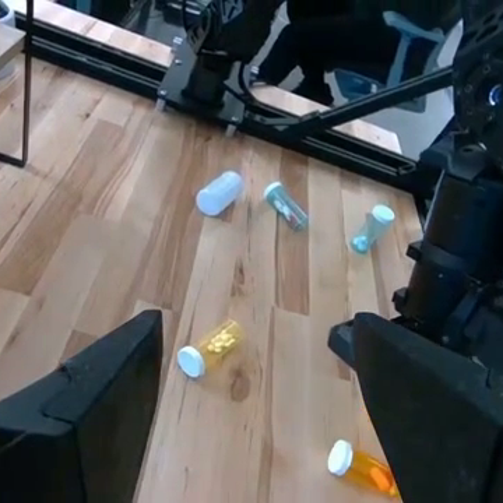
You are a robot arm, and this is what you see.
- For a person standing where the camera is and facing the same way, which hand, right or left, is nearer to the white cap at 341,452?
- Right.
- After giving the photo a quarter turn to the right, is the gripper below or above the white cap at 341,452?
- Above.
